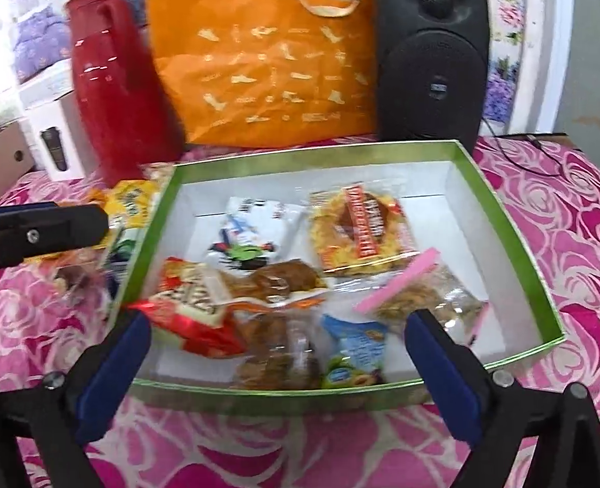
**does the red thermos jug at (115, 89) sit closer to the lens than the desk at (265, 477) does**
Nope.

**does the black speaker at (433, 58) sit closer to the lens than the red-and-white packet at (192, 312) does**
Nope.

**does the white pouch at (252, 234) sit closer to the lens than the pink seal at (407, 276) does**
Nope.

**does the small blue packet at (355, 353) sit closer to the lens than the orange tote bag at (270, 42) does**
Yep.

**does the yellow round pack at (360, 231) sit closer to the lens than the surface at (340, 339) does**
Nope.

